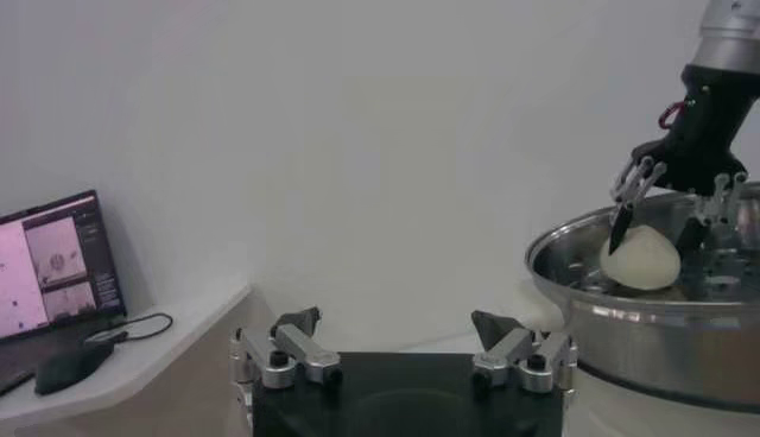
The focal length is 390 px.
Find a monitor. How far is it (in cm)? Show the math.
Location: (59, 282)
Edge pixels: (39, 207), (62, 322)
Apparent size = sqrt((62 - 39)^2 + (322 - 207)^2) = 117 px
True size: about 23.4 cm
Depth = focal length * true size / apparent size = 390 * 23.4 / 117 = 78.0 cm
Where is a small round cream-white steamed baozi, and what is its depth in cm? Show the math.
Location: (643, 264)
Edge pixels: (640, 227), (640, 289)
Apparent size = 289 - 227 = 62 px
True size: about 6.7 cm
Depth = focal length * true size / apparent size = 390 * 6.7 / 62 = 42.1 cm
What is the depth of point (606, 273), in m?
0.448
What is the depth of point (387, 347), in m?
0.758
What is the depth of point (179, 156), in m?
0.746
